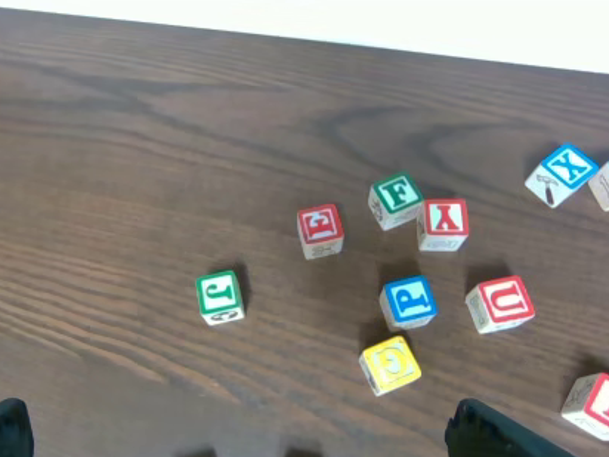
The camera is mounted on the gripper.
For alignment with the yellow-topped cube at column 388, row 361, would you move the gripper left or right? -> Right.
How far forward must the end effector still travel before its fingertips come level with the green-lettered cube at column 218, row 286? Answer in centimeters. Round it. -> Roughly 24 centimeters ahead of the tips.
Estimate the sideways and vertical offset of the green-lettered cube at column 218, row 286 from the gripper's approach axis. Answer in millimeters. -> Move 13 millimeters left and 106 millimeters down.
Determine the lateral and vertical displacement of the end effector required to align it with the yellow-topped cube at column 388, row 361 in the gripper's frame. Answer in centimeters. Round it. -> You'd move 10 centimeters right and 13 centimeters down.
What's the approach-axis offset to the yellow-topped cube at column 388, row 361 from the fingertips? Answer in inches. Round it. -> Estimated 8 inches.
